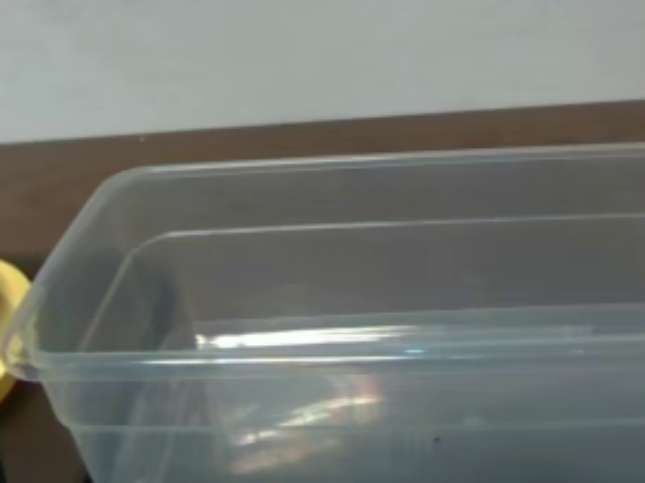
| depth to pixel (244, 65) | 61.0 cm |
| pixel (56, 264) vs pixel (404, 240) nearer camera | pixel (56, 264) |
| pixel (353, 98) camera depth | 62.6 cm |
| depth at pixel (49, 63) | 60.9 cm |
